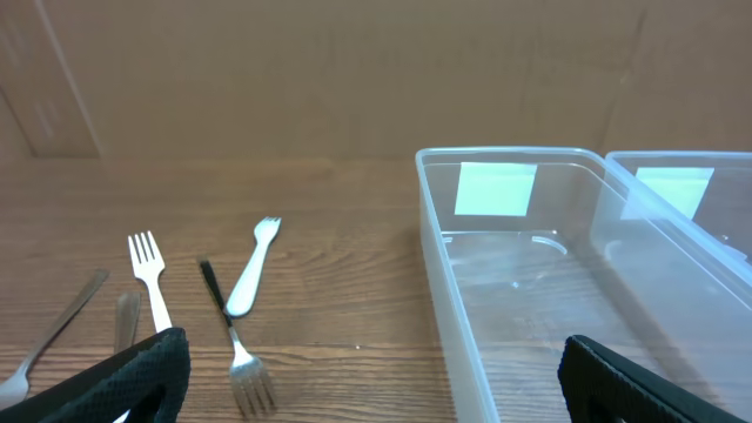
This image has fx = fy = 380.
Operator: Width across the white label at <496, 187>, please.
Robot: about 8.2 centimetres
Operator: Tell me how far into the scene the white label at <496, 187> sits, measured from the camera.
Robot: about 41.0 centimetres
